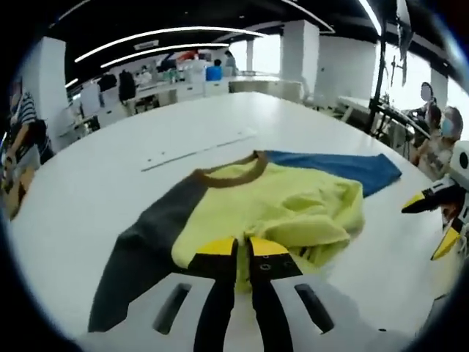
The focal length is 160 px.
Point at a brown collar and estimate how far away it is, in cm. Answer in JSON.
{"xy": [202, 174], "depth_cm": 24.7}
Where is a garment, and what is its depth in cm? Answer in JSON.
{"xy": [174, 224], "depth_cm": 17.1}
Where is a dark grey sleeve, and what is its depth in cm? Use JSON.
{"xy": [141, 260], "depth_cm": 12.7}
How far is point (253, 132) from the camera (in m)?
0.40
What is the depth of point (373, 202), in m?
0.20
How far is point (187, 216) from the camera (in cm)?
18.2
